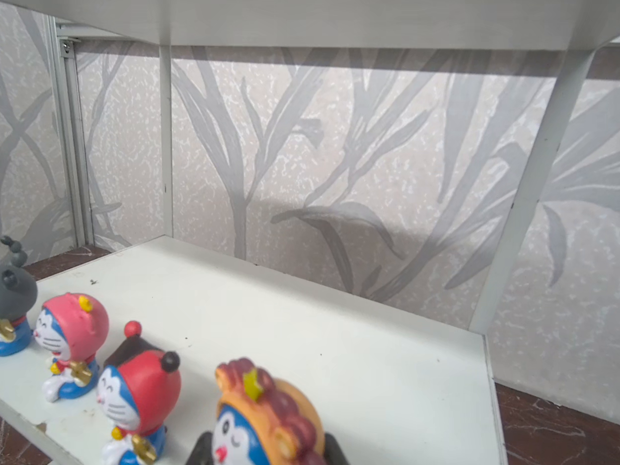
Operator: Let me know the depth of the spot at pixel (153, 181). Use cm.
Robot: ~62.8 cm
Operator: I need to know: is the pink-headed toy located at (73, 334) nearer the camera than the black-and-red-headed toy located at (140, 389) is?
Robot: no
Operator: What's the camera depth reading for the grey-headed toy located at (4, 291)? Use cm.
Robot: ~14.0 cm
